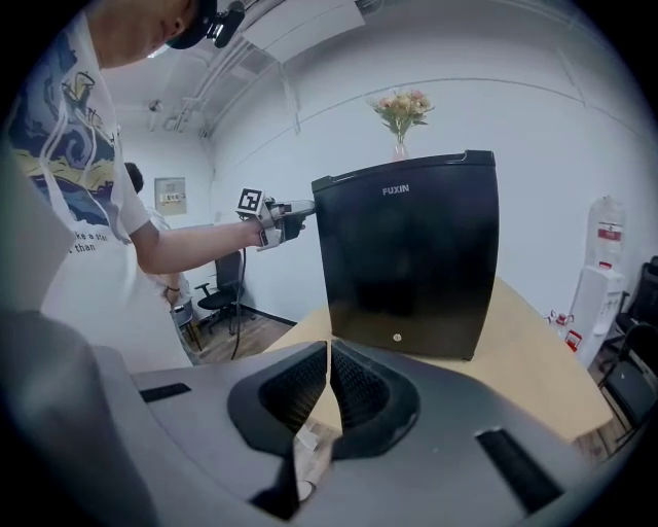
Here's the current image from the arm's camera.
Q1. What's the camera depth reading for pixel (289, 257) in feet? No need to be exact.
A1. 5

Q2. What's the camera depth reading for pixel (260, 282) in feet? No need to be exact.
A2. 6

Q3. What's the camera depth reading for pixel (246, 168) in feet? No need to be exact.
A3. 5

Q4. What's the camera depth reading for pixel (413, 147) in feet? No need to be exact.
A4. 3

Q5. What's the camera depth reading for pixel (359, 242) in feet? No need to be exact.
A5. 1

